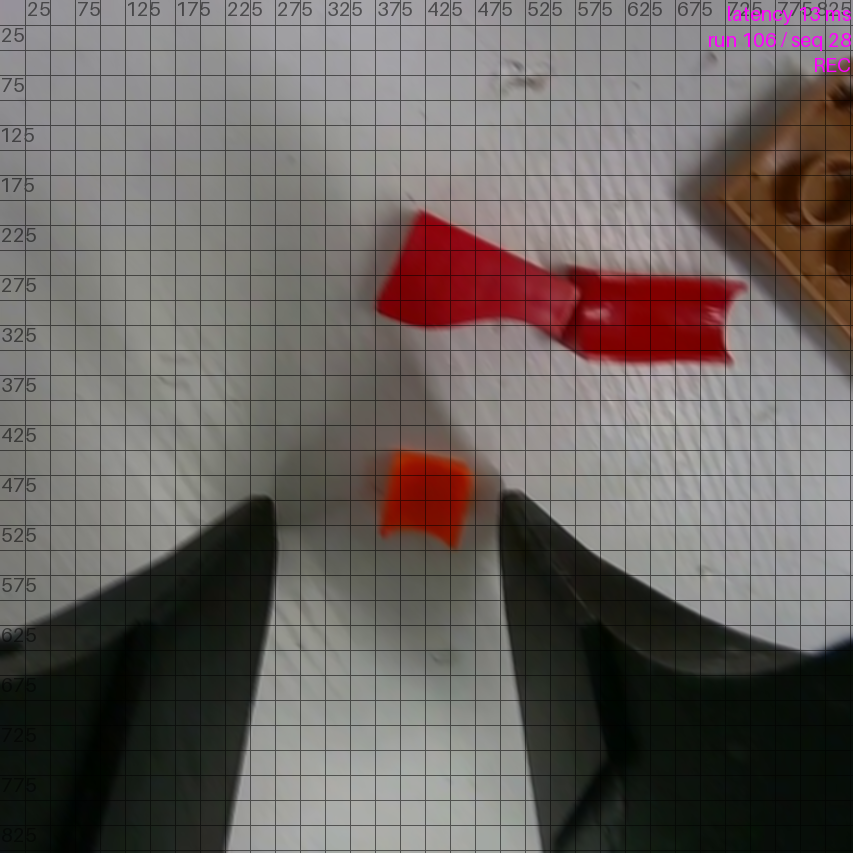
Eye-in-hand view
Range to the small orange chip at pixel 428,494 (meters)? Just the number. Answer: 0.148
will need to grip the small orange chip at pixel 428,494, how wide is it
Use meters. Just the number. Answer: 0.017
